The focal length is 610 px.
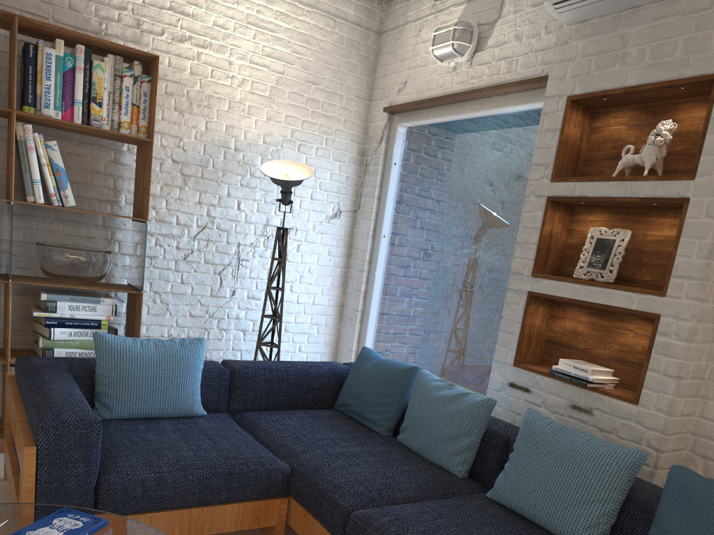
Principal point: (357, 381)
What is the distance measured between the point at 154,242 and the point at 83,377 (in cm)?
130

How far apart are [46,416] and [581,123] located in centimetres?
258

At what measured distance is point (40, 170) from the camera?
3216mm

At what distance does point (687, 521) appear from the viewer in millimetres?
1869

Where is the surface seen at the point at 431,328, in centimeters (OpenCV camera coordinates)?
(49, -34, 394)

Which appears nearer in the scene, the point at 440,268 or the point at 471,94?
the point at 471,94

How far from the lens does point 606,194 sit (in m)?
2.57

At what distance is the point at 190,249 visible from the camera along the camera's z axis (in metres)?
3.95

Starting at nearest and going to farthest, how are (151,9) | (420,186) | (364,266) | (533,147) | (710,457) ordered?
1. (710,457)
2. (533,147)
3. (151,9)
4. (420,186)
5. (364,266)

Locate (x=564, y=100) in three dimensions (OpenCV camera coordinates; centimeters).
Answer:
(94, -127, 275)

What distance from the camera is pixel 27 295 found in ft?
11.6

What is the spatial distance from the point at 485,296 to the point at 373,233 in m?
1.20

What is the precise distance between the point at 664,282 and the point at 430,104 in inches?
82.2

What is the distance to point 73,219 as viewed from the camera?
11.7ft

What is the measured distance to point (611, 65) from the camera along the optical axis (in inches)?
101

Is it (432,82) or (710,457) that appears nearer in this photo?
(710,457)

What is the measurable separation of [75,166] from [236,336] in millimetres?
1429

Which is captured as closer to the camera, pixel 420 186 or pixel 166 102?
pixel 166 102

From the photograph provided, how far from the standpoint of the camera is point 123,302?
3.82 meters

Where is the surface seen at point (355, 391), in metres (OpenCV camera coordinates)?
(-0.01, 0.06, 3.36)

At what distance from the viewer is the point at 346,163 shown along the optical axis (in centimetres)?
439

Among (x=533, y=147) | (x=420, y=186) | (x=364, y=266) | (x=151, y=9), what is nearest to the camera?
(x=533, y=147)

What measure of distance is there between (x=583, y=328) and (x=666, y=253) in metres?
0.49
